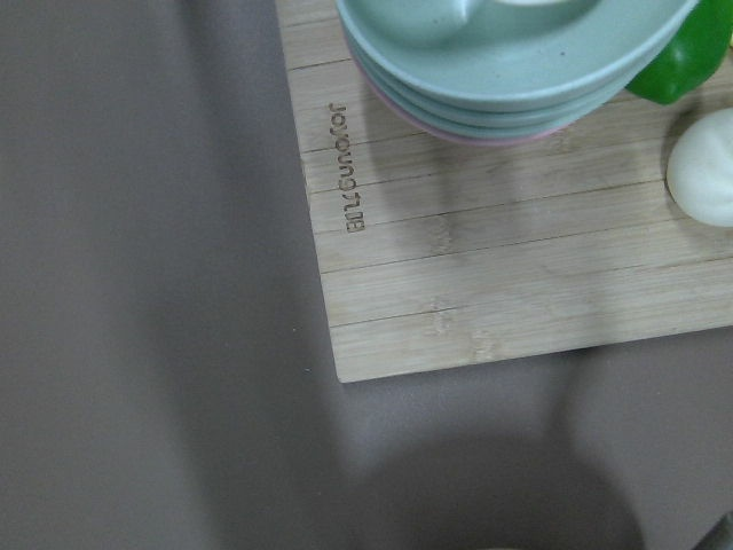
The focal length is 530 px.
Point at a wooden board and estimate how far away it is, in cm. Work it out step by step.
Position in the image: (548, 245)
Opposite edges: (306, 192), (674, 141)
Apparent size = √((674 − 306)² + (192 − 141)²) = 372 px
Physical size ≈ 20.2 cm
Depth = focal length × physical size ÷ apparent size = 530 × 20.2 ÷ 372 = 28.8 cm
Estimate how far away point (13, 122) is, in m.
0.312
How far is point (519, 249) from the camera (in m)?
0.293
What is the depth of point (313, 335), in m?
0.317
